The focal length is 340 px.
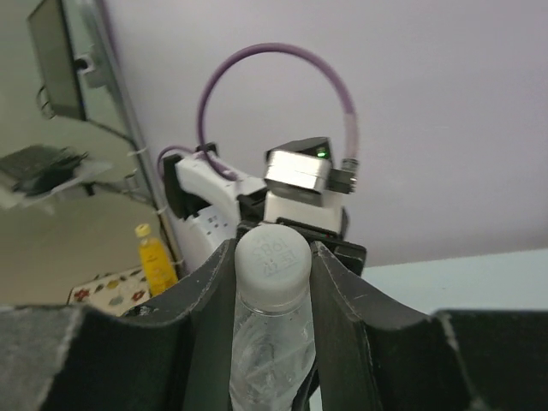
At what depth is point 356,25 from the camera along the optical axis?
0.663 metres

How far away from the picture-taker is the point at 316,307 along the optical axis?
12.3 centimetres

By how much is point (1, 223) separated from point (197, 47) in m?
0.827

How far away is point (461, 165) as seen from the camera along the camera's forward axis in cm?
80.3

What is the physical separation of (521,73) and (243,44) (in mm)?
589

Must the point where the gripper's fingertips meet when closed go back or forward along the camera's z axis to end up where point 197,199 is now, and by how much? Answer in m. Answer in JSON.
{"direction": "forward", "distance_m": 0.421}

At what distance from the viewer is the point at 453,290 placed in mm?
753

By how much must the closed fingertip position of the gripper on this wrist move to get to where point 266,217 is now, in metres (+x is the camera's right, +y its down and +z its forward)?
(-0.008, -0.009, 0.117)

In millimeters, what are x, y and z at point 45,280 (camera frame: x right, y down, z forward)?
(-728, 229, 1038)

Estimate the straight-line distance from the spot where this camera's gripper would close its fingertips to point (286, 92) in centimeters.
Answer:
63.3

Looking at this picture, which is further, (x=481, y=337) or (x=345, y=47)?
(x=345, y=47)

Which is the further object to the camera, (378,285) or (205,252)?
(378,285)

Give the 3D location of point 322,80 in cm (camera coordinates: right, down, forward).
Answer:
(9.5, -27.2, 71.2)

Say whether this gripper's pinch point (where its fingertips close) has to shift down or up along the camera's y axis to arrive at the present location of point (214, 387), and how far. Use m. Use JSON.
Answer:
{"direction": "down", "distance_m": 0.031}

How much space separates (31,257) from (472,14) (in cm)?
130.9

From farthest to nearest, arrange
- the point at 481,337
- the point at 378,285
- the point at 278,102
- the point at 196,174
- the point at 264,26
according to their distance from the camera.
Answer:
the point at 378,285, the point at 278,102, the point at 264,26, the point at 196,174, the point at 481,337

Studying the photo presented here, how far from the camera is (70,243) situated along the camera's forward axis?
92.3 centimetres

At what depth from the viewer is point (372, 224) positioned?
2.901 ft

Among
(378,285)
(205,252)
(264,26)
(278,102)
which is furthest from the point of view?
(378,285)

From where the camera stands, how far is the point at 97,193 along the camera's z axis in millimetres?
826

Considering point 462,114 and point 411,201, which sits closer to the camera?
point 462,114

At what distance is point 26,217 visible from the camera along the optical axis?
36.72 inches

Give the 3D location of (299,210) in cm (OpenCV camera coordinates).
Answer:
(1.6, 0.2, 24.9)

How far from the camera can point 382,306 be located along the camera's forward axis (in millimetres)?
75

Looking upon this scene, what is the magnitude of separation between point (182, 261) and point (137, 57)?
1.699 ft

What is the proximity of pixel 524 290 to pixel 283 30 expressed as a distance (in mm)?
753

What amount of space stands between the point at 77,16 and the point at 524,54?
89.9 cm
